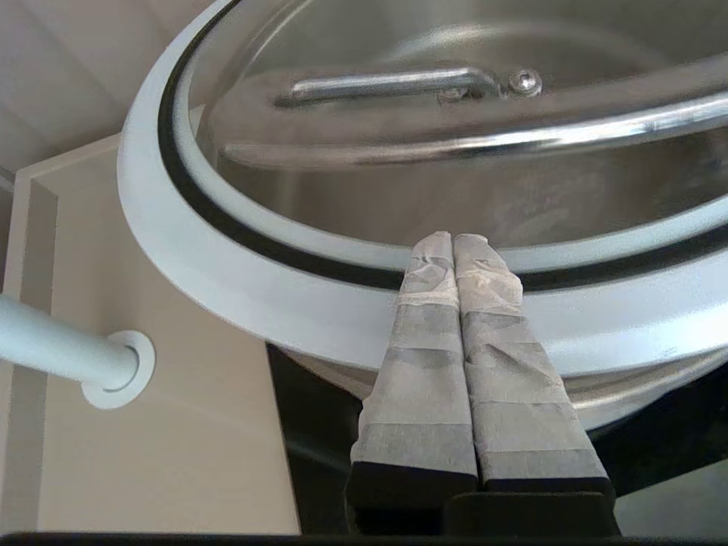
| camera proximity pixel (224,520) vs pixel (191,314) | Pixel (224,520). |
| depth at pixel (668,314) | 11.4 centimeters. |
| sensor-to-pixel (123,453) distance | 33.8 centimeters. |
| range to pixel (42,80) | 42.1 centimeters. |
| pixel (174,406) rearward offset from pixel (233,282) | 19.4 centimeters. |
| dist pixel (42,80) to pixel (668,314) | 48.1 centimeters. |
